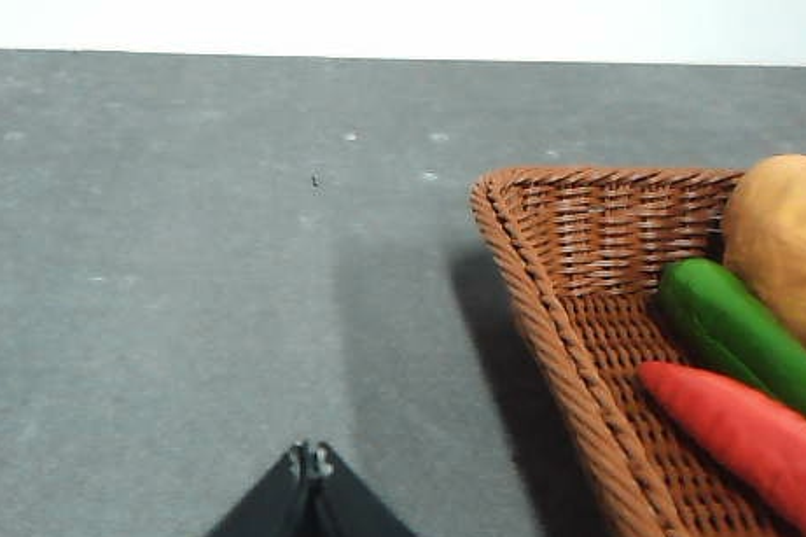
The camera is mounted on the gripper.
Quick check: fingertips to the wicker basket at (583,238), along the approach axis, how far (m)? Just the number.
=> 0.255
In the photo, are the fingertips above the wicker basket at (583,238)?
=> no
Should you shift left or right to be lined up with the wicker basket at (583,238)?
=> right
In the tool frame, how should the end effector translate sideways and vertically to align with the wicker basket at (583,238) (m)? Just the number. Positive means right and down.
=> 0.131, 0.030
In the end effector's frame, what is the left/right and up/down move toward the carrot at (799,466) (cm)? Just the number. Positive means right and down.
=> 15.5, 6.3
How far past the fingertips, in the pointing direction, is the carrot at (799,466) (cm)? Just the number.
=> 10.4
